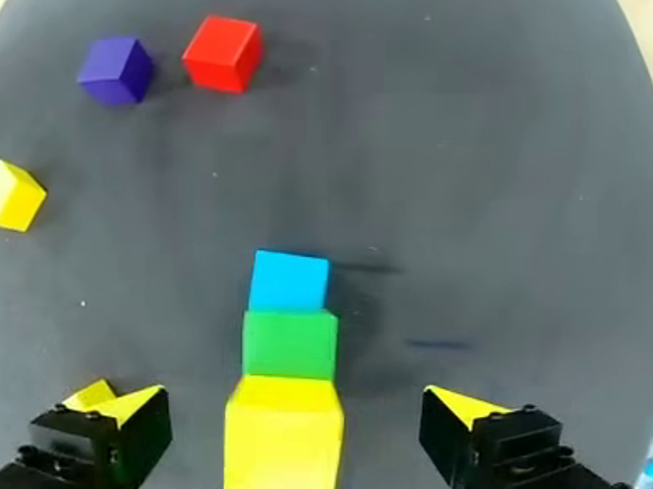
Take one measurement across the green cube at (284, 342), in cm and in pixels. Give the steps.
Real size ≈ 3.0 cm
Endpoints: (244, 340), (336, 346)
Apparent size = √((336 - 244)² + (346 - 340)²) = 92 px
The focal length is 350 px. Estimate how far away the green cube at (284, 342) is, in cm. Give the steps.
Depth = focal length × real size / apparent size = 350 × 3.0 / 92 = 11.4 cm
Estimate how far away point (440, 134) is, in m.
0.175
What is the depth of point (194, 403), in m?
0.167
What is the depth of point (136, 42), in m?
0.149
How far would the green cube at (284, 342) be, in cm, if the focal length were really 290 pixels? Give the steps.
Depth = focal length × real size / apparent size = 290 × 3.0 / 92 = 9.5 cm
